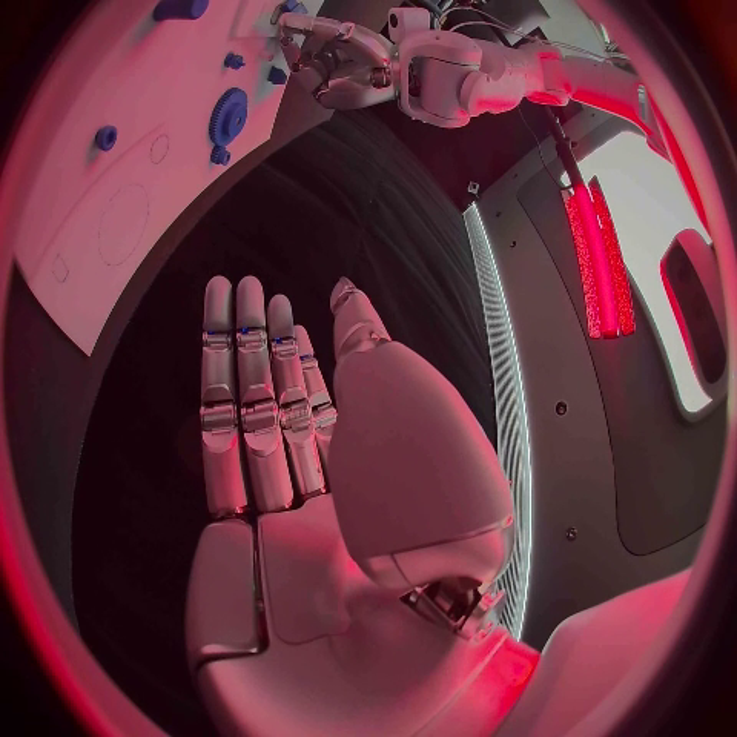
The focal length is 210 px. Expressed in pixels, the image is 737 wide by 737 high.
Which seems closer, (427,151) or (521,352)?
(521,352)

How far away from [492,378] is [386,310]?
1053mm

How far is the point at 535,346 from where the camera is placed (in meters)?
1.21

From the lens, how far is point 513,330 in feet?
4.65

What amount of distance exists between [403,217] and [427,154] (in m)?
1.73

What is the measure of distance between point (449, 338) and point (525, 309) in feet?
2.95

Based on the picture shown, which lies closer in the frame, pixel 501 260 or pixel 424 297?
pixel 424 297

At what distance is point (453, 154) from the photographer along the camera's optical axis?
194.2 cm

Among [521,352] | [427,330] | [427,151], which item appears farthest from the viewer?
[427,151]

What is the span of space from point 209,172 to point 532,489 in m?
1.70

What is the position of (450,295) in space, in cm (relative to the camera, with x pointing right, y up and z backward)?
(58.4, 39.0, -127.3)

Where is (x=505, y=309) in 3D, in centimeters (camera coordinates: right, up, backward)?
(123.7, 41.2, -151.5)

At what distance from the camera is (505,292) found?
5.152 feet

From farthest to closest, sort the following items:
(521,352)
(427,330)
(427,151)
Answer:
(427,151) > (521,352) > (427,330)

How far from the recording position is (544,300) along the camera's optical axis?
1211 mm

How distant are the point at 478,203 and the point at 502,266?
1196 millimetres

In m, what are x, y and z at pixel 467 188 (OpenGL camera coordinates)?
(1.453, 2.007, -2.242)

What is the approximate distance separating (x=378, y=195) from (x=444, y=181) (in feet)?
6.46

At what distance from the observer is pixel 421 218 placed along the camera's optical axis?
4.481ft

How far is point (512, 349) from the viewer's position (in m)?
1.37

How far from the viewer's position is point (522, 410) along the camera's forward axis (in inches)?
46.26

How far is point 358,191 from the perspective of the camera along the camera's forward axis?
946 millimetres
